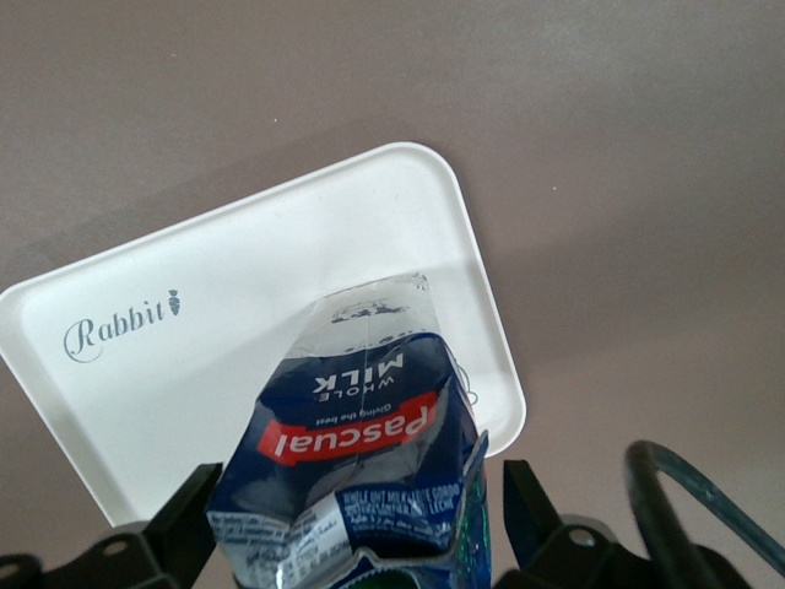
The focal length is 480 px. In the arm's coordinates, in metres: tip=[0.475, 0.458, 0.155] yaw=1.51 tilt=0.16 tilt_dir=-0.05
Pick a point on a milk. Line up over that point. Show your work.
Milk: at (367, 455)
Spot straight below the gripper: (376, 324)
Error right in the picture ≈ 0.002 m
Error up in the picture ≈ 0.025 m (measured parallel to the ground, though from here the point appears below the landing spot)
Picture right, in the arm's axes = (cos(yaw), sin(yaw)) = (cos(1.51), sin(1.51)) = (0.061, 0.998)
Picture up, in the arm's axes = (-sin(yaw), cos(yaw)) = (-0.998, 0.061)
Move = error right × picture right + error up × picture up = 0.002 × (0.061, 0.998) + 0.025 × (-0.998, 0.061) = (-0.025, 0.004) m
Goal = tip + move = (0.475, 0.458) + (-0.025, 0.004) = (0.450, 0.462) m
Length of the move = √((-0.025)² + 0.004²) = 0.025 m
Lined up before the move (within 0.02 m)? 0.025 ≥ 0.02, so no
